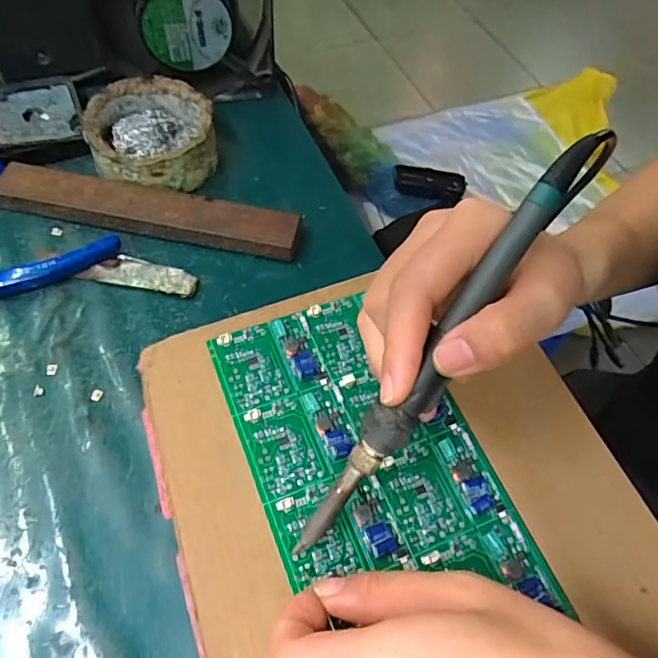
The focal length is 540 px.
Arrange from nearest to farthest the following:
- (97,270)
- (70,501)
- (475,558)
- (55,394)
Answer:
(475,558) < (70,501) < (55,394) < (97,270)

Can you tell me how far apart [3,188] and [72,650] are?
27.8cm

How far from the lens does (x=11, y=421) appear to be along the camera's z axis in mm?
286

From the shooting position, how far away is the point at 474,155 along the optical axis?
976 millimetres

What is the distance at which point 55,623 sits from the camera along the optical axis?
239 millimetres

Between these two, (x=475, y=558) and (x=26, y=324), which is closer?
(x=475, y=558)

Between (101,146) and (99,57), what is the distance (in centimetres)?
12.2

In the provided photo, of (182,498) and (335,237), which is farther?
(335,237)

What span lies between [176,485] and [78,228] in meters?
0.200

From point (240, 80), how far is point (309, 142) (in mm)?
74

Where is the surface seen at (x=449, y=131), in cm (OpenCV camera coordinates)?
(22.5, -36.9, 101.1)

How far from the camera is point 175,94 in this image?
39.5 cm

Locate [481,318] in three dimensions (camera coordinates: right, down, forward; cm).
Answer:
(5.6, -0.4, 20.0)

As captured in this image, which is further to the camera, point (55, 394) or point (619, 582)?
point (55, 394)

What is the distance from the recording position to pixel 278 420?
265 mm

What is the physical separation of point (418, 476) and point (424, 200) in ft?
2.168

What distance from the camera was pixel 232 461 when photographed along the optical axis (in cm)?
26.7

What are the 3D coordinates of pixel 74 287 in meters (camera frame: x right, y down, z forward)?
(-0.157, -0.026, 0.334)

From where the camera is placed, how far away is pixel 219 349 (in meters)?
0.283

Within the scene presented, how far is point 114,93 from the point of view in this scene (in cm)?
38.4

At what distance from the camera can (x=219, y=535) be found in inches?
9.73

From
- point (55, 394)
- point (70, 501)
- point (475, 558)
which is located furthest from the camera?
point (55, 394)

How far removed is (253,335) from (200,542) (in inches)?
4.12
